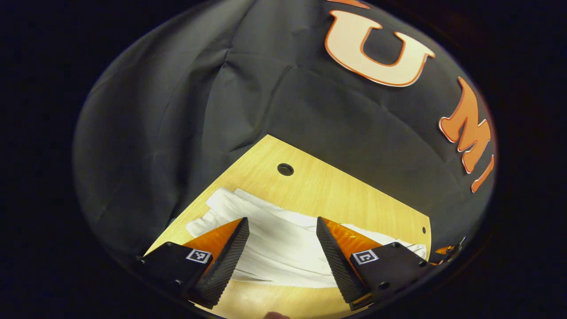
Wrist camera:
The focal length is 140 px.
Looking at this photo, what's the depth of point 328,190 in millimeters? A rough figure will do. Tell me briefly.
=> Maybe 473 millimetres.
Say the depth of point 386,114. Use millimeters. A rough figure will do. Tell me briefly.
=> Looks like 317 millimetres.
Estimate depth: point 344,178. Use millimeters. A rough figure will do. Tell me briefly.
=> 554 millimetres.
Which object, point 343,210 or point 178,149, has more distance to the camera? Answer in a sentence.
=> Point 178,149 is the more distant one.
